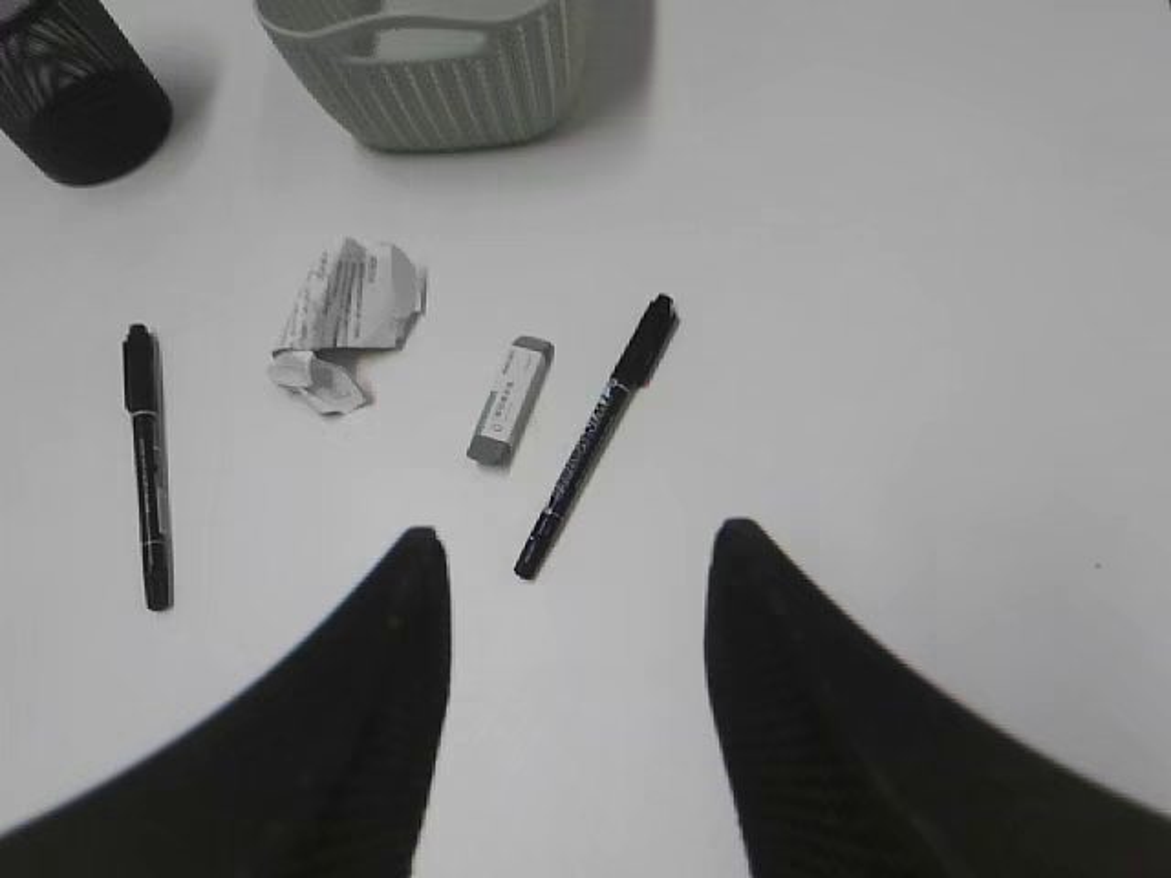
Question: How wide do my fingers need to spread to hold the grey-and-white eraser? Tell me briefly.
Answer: The grey-and-white eraser: about 19 mm.

